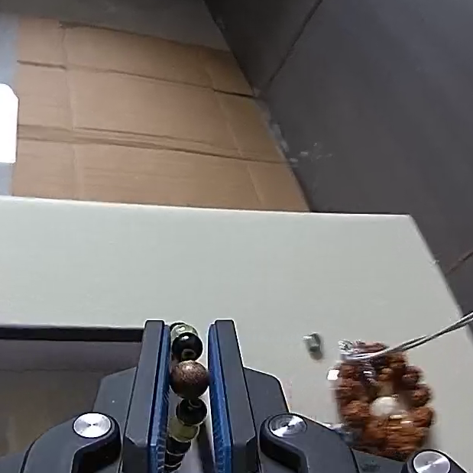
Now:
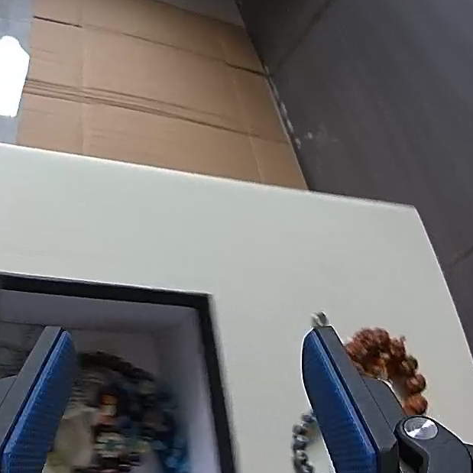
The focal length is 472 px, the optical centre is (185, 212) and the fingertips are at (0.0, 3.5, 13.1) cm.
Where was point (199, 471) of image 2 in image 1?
out of view
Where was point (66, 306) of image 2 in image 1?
[44, 350]
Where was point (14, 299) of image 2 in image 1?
out of view
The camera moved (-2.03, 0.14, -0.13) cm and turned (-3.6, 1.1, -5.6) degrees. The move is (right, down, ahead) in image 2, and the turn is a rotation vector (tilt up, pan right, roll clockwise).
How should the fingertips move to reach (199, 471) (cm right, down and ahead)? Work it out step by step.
Same point in image 1: out of view, so can't triangulate
Estimated depth ~ 19.9 cm
Right of the camera ~ 0.6 cm
Down from the camera ~ 12.2 cm
Offset = (right, down, depth) - fingertips = (0.6, 12.2, 19.9) - (0.0, 3.5, 13.1) = (0.6, 8.7, 6.8) cm
Between the fingers? no
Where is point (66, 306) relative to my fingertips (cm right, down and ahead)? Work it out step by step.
Same point in image 1: (44, 350)
Lens distortion: too large to triangulate
Estimated depth ~ 21.0 cm
Right of the camera ~ -5.5 cm
Down from the camera ~ 4.3 cm
Offset = (right, down, depth) - fingertips = (-5.5, 4.3, 21.0) - (0.0, 3.5, 13.1) = (-5.5, 0.8, 7.9) cm
Between the fingers? no
